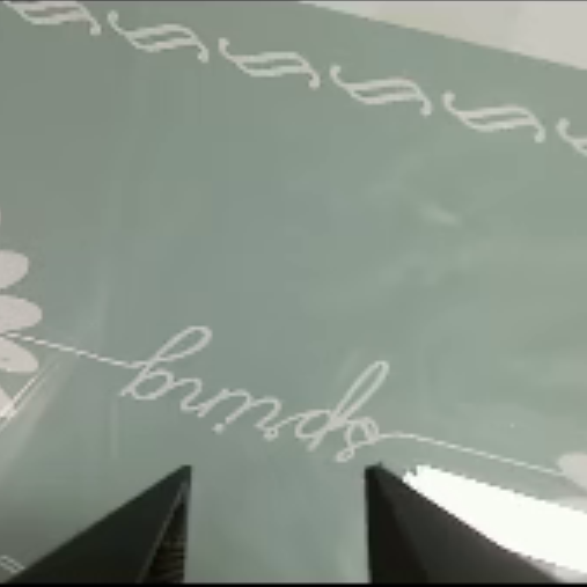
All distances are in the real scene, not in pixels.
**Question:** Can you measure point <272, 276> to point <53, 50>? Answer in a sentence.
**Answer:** The real-world distance between point <272, 276> and point <53, 50> is approximately 10.1 cm.

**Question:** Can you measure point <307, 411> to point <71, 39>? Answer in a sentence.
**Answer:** The real-world distance between point <307, 411> and point <71, 39> is approximately 14.9 cm.

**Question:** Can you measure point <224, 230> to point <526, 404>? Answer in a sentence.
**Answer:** The real-world distance between point <224, 230> and point <526, 404> is approximately 12.2 cm.

